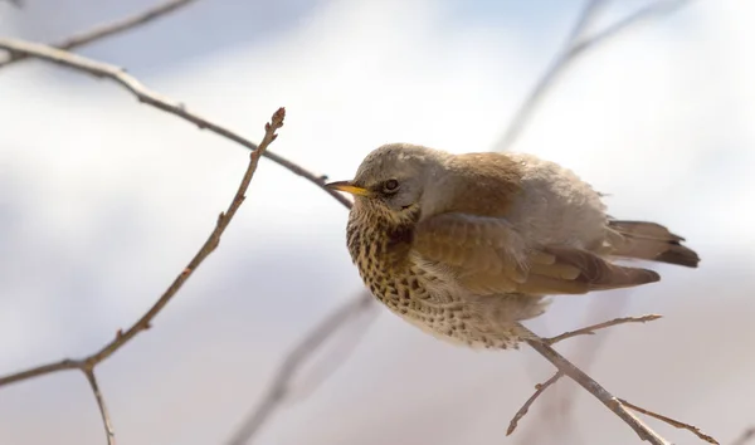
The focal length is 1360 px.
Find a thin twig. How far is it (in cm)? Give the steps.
Pixel: (600, 327)
Endpoints: (542, 340), (661, 316)
Size in the image = √((661 - 542)² + (340 - 316)²) = 121 px
Actual size ≈ 6.6 cm
Depth = focal length · actual size / size in the image = 1360 · 6.6 / 121 = 74.2 cm
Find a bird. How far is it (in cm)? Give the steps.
Pixel: (488, 240)
Endpoints: (347, 225), (697, 263)
Size in the image = √((697 - 347)² + (263 - 225)²) = 352 px
Actual size ≈ 21.0 cm
Depth = focal length · actual size / size in the image = 1360 · 21.0 / 352 = 81.1 cm
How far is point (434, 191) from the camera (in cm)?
82.6
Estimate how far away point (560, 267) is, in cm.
78.6
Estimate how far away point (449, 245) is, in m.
0.800
